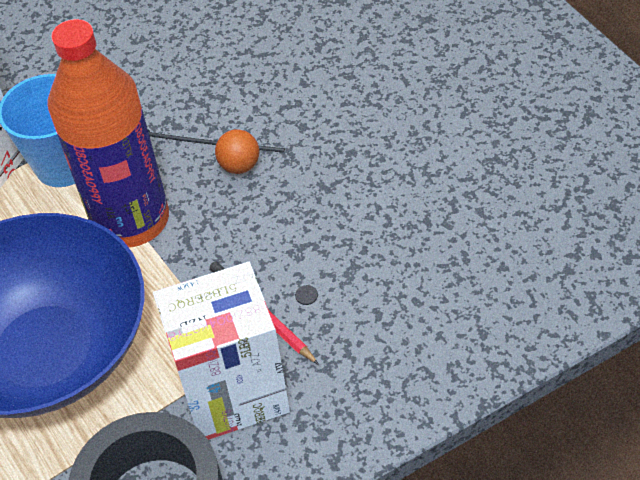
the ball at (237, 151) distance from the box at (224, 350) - 10.5 in
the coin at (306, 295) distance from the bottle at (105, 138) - 8.2 in
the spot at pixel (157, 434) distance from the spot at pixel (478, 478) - 38.2 in
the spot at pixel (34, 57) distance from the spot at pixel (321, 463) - 21.2 in
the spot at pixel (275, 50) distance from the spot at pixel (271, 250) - 9.7 in
